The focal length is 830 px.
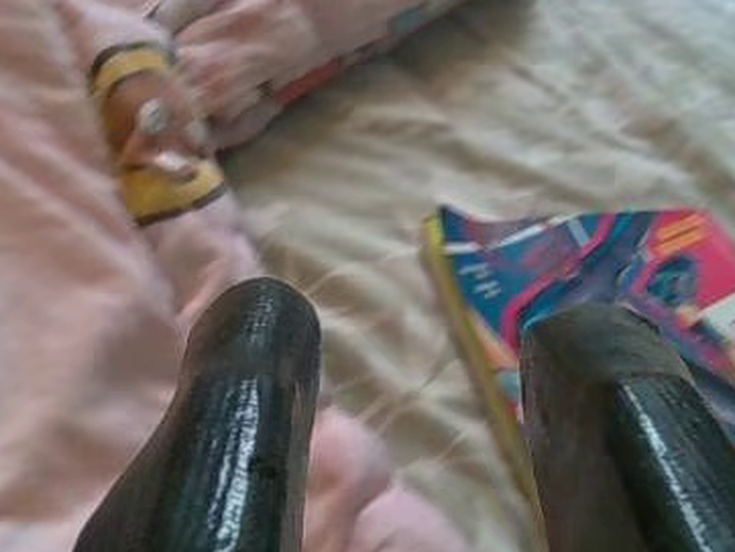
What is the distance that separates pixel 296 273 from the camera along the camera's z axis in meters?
0.32

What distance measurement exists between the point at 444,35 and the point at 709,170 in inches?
6.66

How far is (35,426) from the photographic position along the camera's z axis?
0.653 feet

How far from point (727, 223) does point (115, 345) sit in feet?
0.96

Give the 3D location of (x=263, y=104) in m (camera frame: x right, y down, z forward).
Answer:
(-0.047, -0.076, 0.367)

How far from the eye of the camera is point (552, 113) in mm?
437

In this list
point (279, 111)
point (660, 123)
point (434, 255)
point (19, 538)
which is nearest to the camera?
point (19, 538)

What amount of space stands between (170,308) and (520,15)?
0.36 metres

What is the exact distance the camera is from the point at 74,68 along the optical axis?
284 millimetres

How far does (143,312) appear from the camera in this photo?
234 millimetres

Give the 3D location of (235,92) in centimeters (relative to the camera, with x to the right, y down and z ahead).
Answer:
(-5.7, -7.8, 34.9)

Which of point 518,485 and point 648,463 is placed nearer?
point 648,463

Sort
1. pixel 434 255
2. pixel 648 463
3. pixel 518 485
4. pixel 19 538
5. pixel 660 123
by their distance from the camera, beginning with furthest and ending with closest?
pixel 660 123 > pixel 434 255 > pixel 518 485 > pixel 19 538 > pixel 648 463

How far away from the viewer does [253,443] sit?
0.07 meters

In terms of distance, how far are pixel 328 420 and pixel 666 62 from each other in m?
0.36

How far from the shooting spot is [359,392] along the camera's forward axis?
276 millimetres

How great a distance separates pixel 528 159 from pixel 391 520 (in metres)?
0.22

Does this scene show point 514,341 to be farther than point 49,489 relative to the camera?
Yes

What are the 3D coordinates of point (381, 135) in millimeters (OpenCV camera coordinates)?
(7, -68, 397)

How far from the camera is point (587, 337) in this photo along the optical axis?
0.09m

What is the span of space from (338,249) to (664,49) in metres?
0.30

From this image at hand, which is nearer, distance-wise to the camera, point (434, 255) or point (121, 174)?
point (121, 174)

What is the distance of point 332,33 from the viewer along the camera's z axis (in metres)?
0.39
